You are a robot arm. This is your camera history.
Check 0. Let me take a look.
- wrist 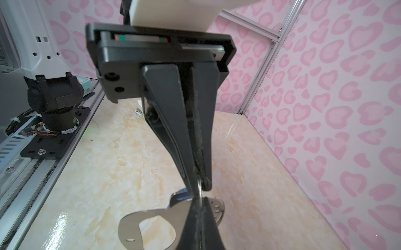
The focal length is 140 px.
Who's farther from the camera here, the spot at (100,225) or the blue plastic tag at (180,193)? I'd go with the spot at (100,225).
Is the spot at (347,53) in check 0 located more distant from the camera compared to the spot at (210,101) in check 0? yes
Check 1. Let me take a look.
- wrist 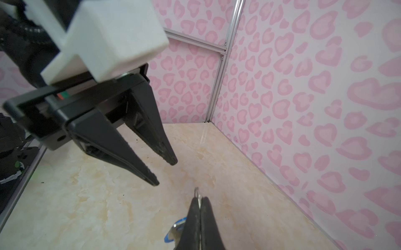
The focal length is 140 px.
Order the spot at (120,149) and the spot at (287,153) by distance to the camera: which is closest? the spot at (120,149)
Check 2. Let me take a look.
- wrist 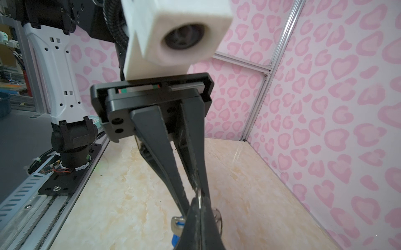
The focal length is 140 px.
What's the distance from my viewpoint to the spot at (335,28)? The camera is 20.2 inches from the spot at (335,28).
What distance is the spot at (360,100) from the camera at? 16.9 inches or so.
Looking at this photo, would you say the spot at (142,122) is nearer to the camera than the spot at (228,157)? yes
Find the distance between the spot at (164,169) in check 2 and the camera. Roughly 3.8 inches from the viewpoint.
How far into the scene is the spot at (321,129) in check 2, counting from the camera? The camera is 20.3 inches from the spot at (321,129) in check 2.
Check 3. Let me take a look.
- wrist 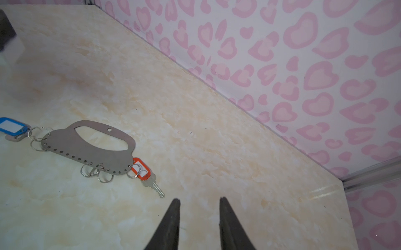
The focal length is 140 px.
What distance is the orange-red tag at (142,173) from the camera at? Depth: 10.3 inches.
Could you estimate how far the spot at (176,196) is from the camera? Roughly 10.2 inches.
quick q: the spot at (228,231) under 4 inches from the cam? yes
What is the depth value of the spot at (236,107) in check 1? 29.4 inches from the camera.
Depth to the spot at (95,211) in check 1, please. Around 12.7 inches.
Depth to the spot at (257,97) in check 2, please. Approximately 32.0 inches.
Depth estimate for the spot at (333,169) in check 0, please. Roughly 17.9 inches.
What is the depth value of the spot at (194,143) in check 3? Looks like 13.5 inches.
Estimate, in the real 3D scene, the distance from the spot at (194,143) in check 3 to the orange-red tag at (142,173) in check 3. My estimate is 5.1 inches.
